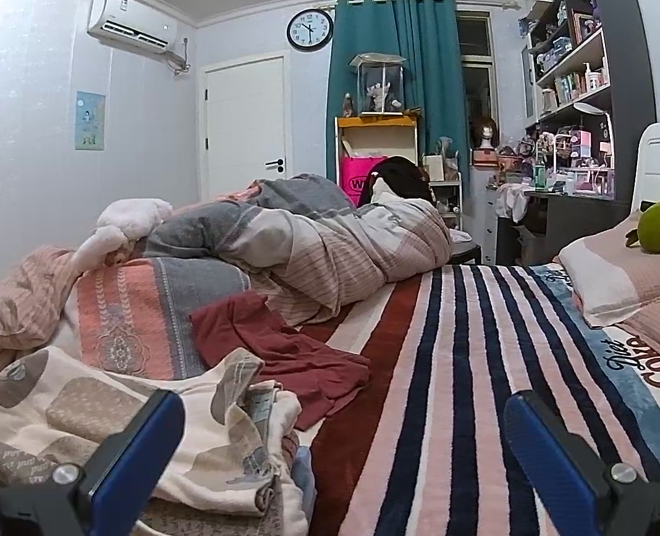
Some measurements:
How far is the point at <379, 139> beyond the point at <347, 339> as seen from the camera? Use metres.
2.081 metres
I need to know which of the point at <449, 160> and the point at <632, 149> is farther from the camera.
the point at <449, 160>
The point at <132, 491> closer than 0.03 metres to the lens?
no
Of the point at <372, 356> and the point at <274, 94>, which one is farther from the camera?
the point at <274, 94>
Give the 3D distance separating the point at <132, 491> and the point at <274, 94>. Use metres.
3.497 metres
